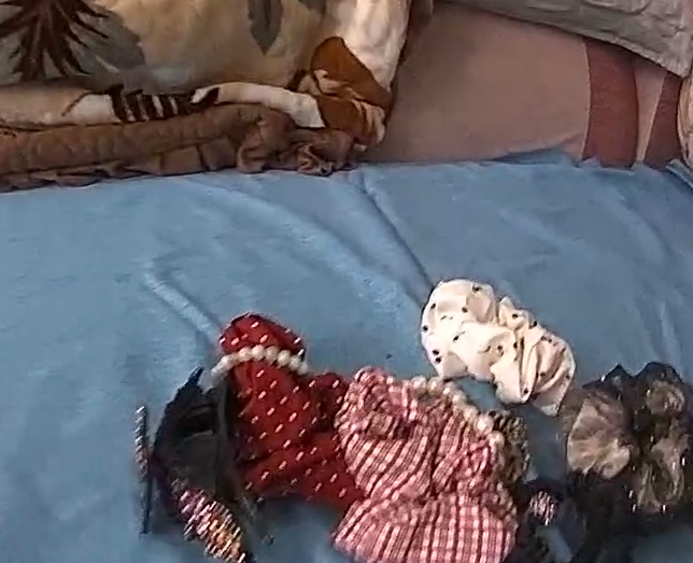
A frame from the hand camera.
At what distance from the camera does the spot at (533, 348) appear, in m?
About 0.321 metres.
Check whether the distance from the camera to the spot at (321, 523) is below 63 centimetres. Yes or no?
yes
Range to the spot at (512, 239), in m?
It's about 0.504 metres away.
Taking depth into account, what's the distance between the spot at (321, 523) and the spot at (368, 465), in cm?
Approximately 3.3 centimetres.
